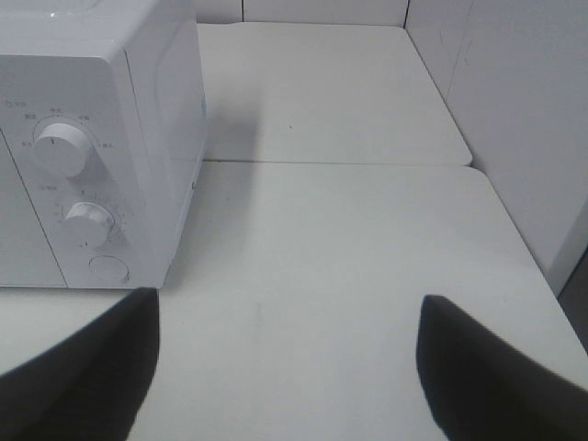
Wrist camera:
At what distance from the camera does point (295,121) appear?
74.1cm

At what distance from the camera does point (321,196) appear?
59.5cm

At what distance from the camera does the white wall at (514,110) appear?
57.3cm

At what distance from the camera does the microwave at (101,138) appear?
34.6cm

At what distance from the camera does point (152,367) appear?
11.3cm

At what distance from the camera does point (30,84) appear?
31.8cm

